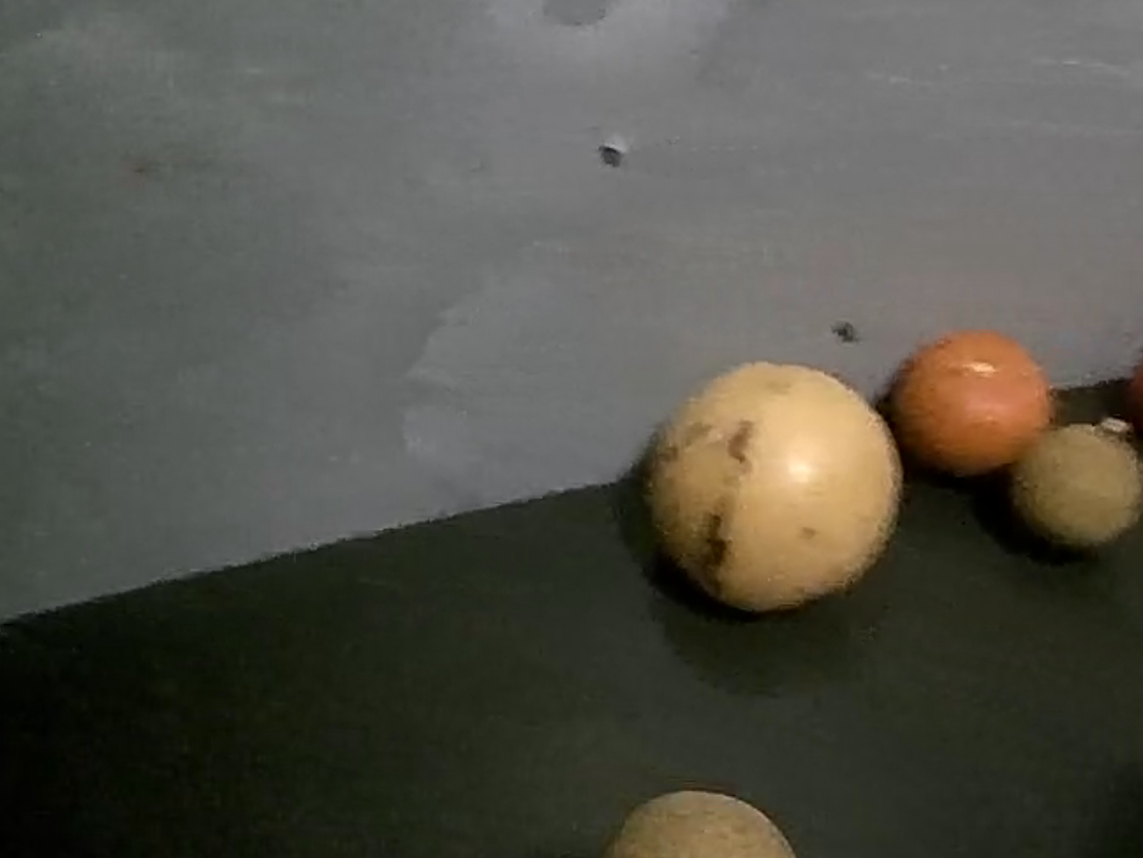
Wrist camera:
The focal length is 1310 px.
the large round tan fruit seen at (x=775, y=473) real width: 5 cm.
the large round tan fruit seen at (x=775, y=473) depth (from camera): 23 cm.
